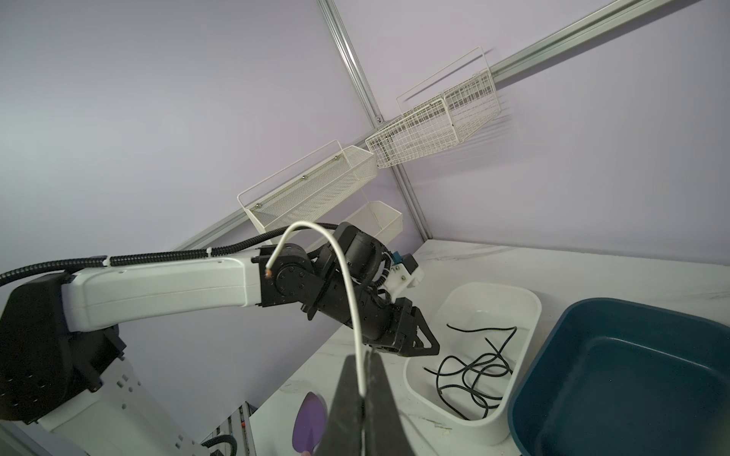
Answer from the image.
Query: Depth order question: does point (193, 168) come after point (89, 405) going away from the camera?
Result: Yes.
Query: Does point (554, 393) appear deeper in the image than point (439, 171)?
Result: No.
Query: If I'm looking through this camera, how far away is point (395, 233) (inches)? Digits only.
Result: 28.4
Query: How do point (340, 427) and point (444, 27) compare, which is closer to the camera?
Result: point (340, 427)
